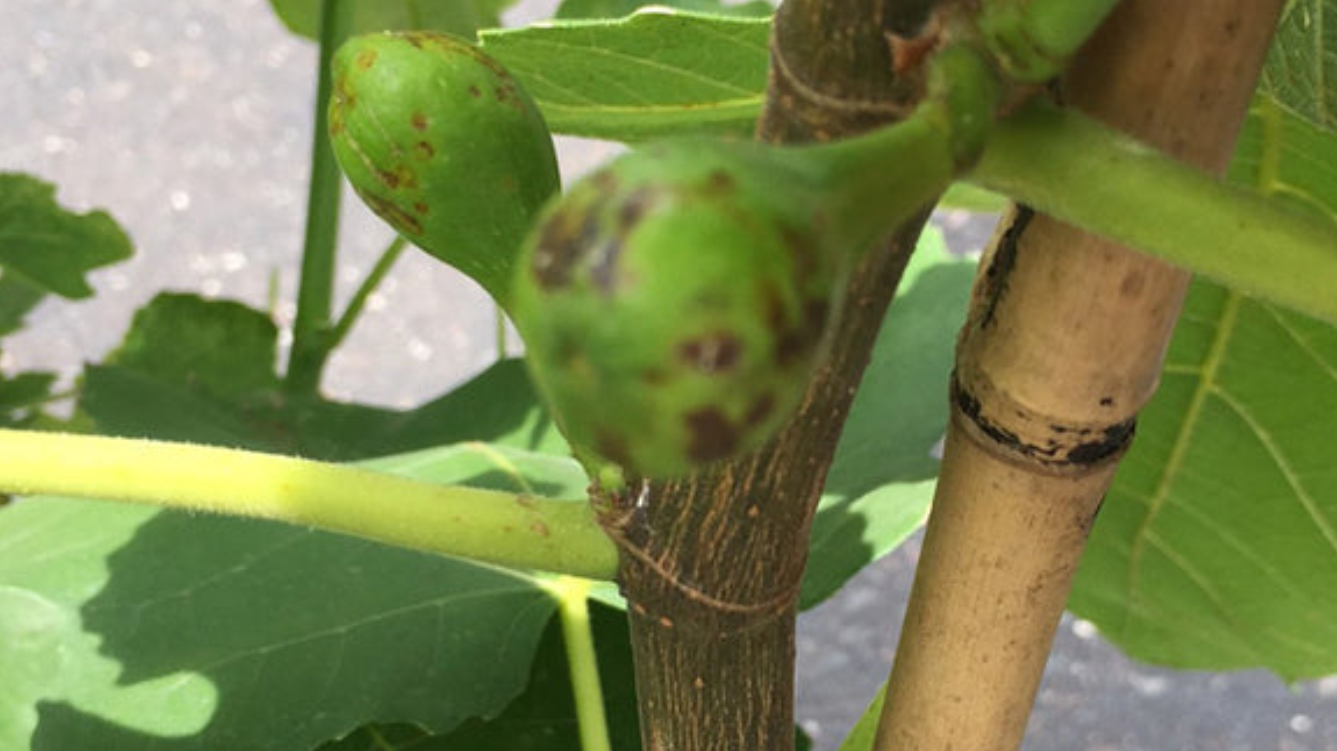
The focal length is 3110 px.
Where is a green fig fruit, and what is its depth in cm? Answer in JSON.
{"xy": [710, 284], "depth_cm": 26.2}
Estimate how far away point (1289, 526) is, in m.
0.53
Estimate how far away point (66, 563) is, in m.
0.51
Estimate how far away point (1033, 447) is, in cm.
35.4
